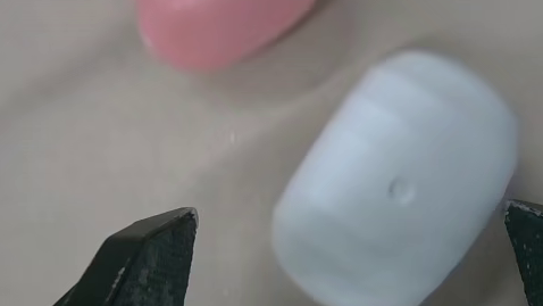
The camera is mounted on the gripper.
[INFO] the white soap bar located at [400, 184] measured length: 0.062 m
[INFO] estimated width of the white soap bar located at [400, 184]: 0.041 m
[INFO] distance from camera to the white soap bar located at [400, 184]: 0.090 m
